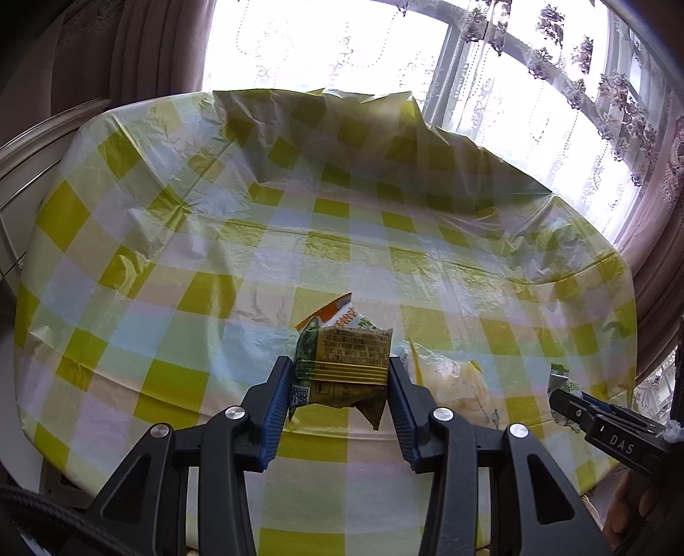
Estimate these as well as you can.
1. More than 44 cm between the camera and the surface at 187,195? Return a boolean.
False
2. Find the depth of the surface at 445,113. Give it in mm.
Maybe 573 mm.
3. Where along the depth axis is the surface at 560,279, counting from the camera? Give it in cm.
It's roughly 36.9 cm from the lens.
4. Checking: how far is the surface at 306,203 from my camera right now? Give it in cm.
I'd say 40.3 cm.
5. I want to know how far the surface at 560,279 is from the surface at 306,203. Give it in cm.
I get 49.2 cm.
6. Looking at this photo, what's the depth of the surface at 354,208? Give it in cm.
The depth is 42.4 cm.
